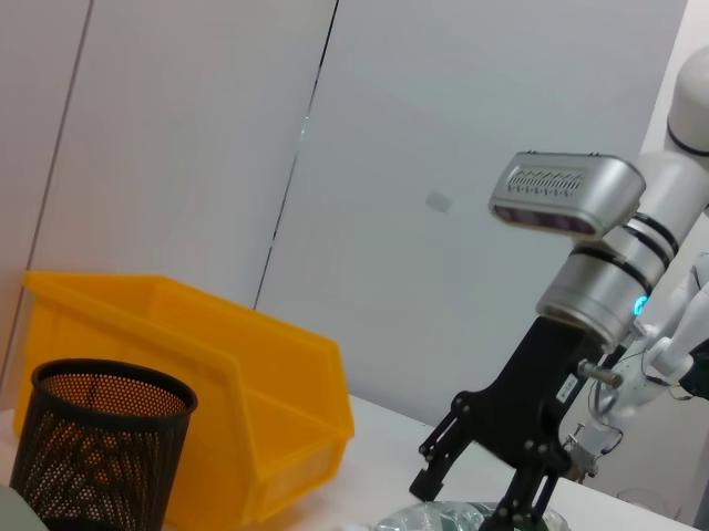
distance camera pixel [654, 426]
Approx. 2.198 m
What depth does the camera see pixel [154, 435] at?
Approx. 0.327 m
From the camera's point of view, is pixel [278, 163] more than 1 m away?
No
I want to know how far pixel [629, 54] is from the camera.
Approx. 0.765 m
